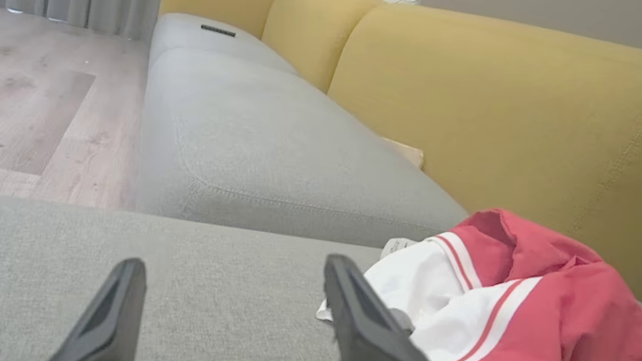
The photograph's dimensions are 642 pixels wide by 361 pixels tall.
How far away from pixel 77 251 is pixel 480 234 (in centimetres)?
31.0

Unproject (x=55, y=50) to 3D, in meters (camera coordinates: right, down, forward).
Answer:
(-1.449, -0.730, 2.350)

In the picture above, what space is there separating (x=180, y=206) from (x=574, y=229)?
610mm

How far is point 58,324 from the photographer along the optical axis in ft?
0.778

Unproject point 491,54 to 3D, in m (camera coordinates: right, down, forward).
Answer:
(0.339, -0.255, 1.040)

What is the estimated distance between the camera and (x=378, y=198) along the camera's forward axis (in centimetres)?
75.3

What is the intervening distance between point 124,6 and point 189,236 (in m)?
3.493

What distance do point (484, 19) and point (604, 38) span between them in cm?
26.2

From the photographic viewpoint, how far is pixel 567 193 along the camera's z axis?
79.2 centimetres

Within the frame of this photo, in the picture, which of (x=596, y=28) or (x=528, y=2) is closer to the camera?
(x=596, y=28)

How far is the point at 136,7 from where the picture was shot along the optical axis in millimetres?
3353

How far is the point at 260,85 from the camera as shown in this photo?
1.160 metres

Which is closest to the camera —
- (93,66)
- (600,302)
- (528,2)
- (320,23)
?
(600,302)

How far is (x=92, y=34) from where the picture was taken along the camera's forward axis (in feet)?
9.969

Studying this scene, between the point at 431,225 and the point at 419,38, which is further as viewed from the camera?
the point at 419,38

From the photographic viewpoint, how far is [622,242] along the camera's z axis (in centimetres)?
79.9

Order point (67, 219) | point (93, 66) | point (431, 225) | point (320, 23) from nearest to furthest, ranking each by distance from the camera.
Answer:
point (67, 219), point (431, 225), point (320, 23), point (93, 66)

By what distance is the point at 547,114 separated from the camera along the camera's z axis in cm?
86.1

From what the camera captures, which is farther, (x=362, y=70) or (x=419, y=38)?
(x=362, y=70)

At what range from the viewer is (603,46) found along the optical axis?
0.889 metres

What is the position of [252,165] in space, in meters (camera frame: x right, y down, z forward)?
(-0.104, -0.022, 0.684)

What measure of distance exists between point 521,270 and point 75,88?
78.43 inches

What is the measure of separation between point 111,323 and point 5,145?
1419 mm
